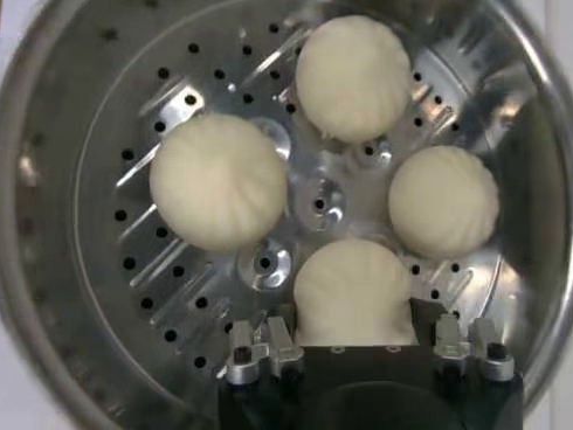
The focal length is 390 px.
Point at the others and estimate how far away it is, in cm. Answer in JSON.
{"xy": [218, 181], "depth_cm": 19.3}
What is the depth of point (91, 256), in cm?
21.2
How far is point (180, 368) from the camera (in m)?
0.221
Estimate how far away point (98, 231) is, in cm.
21.6
